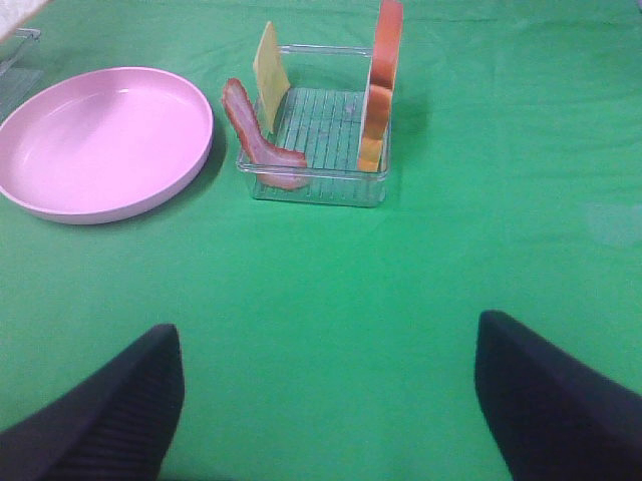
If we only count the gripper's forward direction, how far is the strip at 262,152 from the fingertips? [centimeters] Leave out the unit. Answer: 34.6
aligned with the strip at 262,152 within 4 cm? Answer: No
